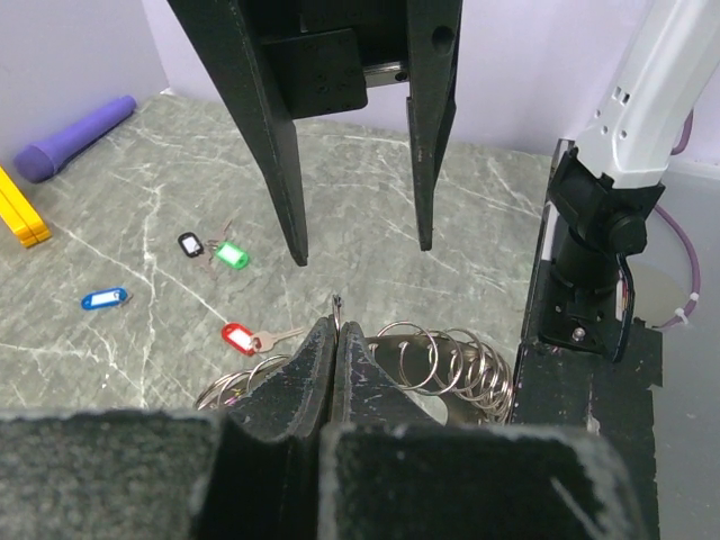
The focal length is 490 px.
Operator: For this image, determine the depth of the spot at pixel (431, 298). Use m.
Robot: Approx. 0.523 m
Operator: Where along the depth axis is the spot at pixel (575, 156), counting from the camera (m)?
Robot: Approx. 0.428 m
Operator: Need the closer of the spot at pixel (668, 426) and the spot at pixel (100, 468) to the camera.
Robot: The spot at pixel (100, 468)
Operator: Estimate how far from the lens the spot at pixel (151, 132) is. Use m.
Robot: Approx. 0.793 m
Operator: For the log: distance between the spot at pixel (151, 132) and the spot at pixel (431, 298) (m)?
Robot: Approx. 0.560 m
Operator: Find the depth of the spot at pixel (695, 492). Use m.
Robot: Approx. 0.371 m
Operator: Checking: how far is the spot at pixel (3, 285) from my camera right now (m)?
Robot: Approx. 0.556 m
